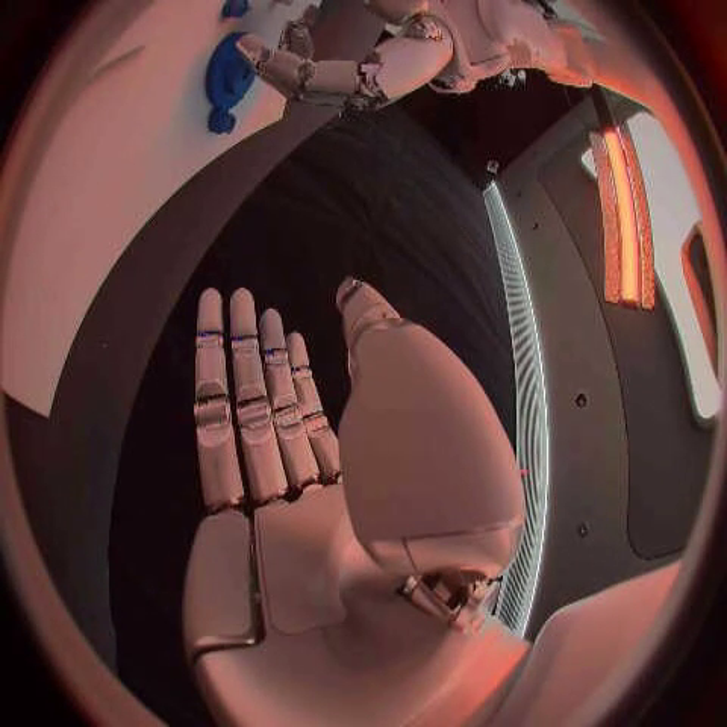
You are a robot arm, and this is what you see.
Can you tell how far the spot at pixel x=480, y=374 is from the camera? Roughly 1.12 m
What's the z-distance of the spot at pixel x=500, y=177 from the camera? Roughly 1.68 m
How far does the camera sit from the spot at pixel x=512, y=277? Roughly 1.60 m
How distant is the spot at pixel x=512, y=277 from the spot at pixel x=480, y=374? Roughly 1.16 m
